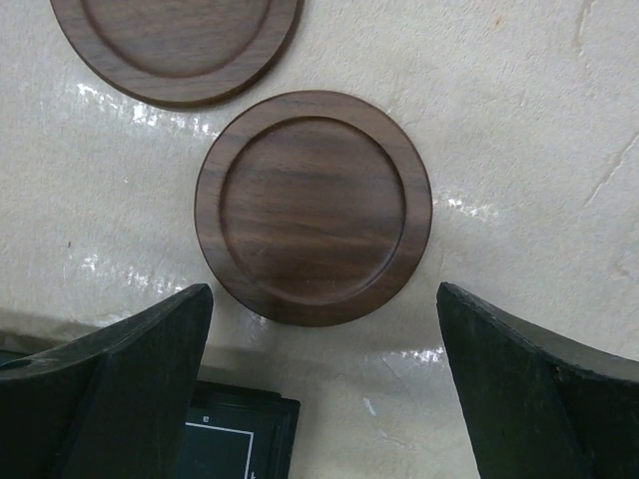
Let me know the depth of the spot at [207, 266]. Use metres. approximately 0.157 m
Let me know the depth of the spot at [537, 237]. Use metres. approximately 0.157 m
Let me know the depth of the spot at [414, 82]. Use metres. approximately 0.147 m
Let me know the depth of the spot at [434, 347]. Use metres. approximately 0.164 m
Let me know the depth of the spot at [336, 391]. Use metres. approximately 0.166 m
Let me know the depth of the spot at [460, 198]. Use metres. approximately 0.154 m
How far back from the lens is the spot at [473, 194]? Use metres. approximately 0.154 m
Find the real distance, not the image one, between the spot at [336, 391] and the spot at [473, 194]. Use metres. approximately 0.099 m
